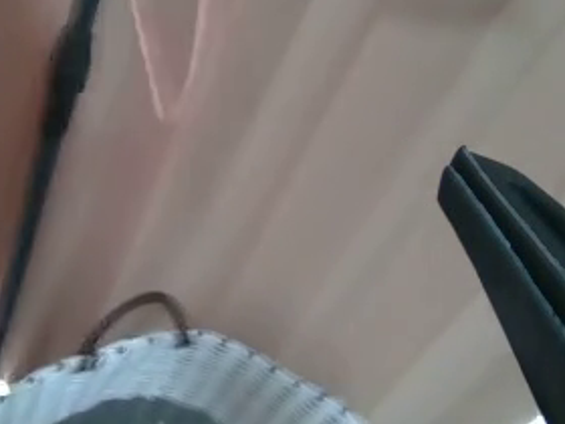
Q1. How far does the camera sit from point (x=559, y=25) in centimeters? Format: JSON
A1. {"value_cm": 72.4}

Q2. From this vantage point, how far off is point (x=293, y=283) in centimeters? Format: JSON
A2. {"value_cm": 94.7}

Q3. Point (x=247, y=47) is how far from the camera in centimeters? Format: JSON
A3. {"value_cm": 70.8}

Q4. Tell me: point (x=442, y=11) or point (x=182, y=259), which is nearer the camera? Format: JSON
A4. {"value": "point (x=442, y=11)"}

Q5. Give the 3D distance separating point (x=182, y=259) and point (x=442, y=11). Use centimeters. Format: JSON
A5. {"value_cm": 44.9}

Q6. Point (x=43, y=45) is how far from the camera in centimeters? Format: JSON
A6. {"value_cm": 70.3}

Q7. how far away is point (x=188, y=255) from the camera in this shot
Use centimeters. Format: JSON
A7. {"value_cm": 89.9}

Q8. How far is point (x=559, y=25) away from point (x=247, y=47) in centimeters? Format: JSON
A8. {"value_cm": 31.5}

